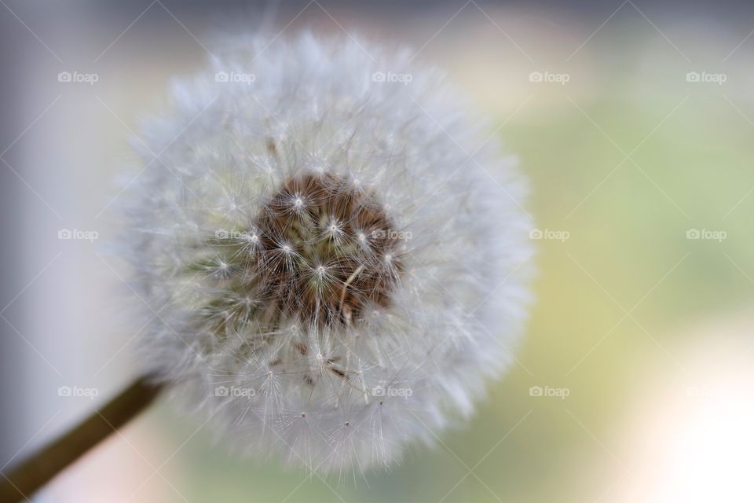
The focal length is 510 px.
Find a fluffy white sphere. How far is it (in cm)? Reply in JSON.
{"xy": [327, 251], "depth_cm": 4.6}
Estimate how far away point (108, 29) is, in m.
0.060
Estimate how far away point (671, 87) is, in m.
0.061
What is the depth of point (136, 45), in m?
0.060
